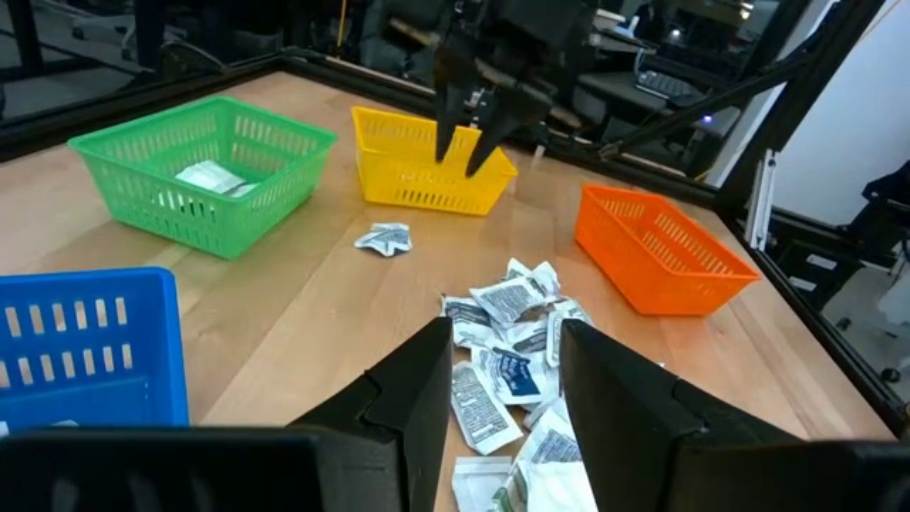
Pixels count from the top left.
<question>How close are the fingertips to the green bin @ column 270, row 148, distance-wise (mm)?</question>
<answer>approx 363 mm</answer>
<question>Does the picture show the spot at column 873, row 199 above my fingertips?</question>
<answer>Yes.</answer>
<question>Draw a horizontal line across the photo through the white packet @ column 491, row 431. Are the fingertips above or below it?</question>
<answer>In the photo, the fingertips are above the white packet @ column 491, row 431.</answer>
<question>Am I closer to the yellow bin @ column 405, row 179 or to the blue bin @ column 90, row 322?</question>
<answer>Nearer: the blue bin</answer>
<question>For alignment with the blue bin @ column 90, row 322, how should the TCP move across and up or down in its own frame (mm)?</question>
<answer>You'd move 170 mm left and 37 mm down.</answer>
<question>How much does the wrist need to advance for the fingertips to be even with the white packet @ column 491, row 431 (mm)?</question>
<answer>About 101 mm along the axis.</answer>
